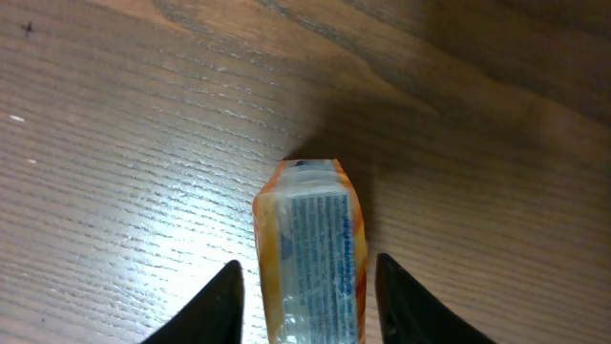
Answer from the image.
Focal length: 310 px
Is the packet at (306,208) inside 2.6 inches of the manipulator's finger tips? yes
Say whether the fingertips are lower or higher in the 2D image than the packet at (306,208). lower
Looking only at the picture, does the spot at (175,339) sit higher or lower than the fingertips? lower
